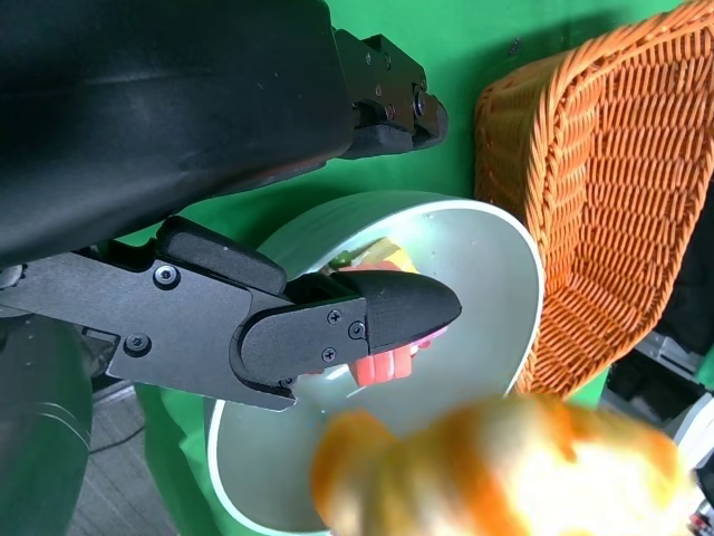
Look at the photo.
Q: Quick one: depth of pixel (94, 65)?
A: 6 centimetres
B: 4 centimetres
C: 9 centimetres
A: A
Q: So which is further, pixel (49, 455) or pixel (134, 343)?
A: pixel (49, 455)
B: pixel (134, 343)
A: A
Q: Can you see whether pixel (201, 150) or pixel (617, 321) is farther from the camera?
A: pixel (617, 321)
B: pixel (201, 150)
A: A
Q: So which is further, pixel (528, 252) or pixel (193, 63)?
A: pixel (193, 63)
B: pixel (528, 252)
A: B
